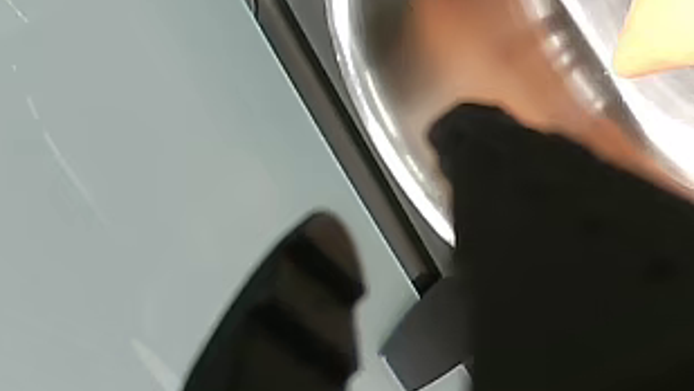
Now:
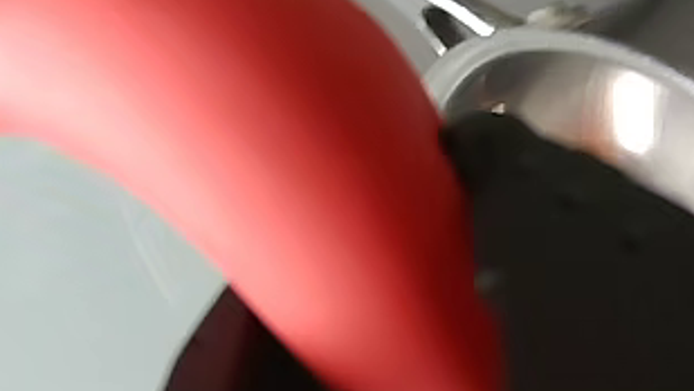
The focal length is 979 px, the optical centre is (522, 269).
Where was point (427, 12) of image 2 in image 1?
out of view
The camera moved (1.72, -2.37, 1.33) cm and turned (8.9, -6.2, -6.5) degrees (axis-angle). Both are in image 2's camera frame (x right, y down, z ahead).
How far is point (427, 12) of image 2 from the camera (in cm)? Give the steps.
Same point in image 1: out of view, so can't triangulate
Depth ≈ 27.9 cm
